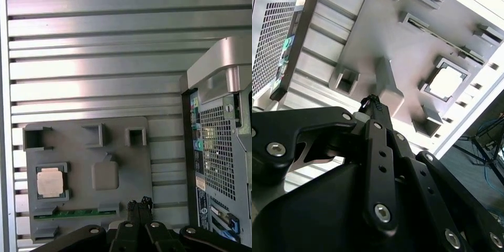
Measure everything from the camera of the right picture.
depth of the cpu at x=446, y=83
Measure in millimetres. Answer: 352 mm
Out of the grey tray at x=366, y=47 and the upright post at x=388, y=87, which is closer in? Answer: The upright post
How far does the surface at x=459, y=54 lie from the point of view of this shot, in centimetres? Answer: 34.0 cm
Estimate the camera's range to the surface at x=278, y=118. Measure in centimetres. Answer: 8.7 cm
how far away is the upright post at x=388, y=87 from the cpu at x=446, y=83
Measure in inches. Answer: 6.4 in
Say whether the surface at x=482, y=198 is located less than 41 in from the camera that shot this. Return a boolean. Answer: False
